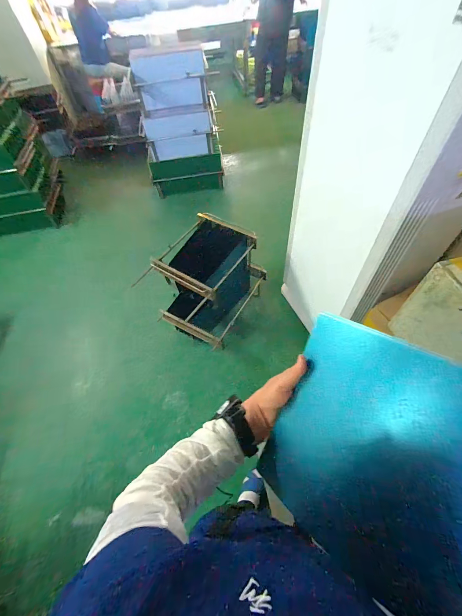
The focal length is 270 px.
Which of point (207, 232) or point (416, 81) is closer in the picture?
point (416, 81)

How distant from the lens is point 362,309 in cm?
115.6

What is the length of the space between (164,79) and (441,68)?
6.427 feet

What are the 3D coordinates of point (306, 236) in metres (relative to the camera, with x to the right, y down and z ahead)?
(0.392, -0.372, 1.425)

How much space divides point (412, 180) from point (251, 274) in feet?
3.350

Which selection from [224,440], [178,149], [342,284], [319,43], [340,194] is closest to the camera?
[224,440]

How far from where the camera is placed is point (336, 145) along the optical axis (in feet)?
3.321

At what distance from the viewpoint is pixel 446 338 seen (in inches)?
23.94

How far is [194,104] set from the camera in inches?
81.34

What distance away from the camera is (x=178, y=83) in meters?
1.984

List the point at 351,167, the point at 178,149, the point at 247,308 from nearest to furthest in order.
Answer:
the point at 351,167
the point at 247,308
the point at 178,149

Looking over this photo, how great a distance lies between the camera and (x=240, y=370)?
164.5cm

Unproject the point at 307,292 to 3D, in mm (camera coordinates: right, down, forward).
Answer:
(452, -89, 1605)

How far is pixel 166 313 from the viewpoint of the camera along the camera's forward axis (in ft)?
5.103

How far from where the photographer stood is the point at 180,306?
1.622 metres

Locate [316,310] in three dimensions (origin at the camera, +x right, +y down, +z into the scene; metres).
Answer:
(0.498, 0.017, 1.588)

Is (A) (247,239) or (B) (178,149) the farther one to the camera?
(B) (178,149)

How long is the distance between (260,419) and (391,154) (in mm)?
950

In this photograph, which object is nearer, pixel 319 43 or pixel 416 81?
pixel 416 81

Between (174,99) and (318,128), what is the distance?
61.50 inches

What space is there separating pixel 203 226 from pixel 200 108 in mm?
1158

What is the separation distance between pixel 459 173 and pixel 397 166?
175 millimetres

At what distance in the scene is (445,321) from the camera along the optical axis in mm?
600
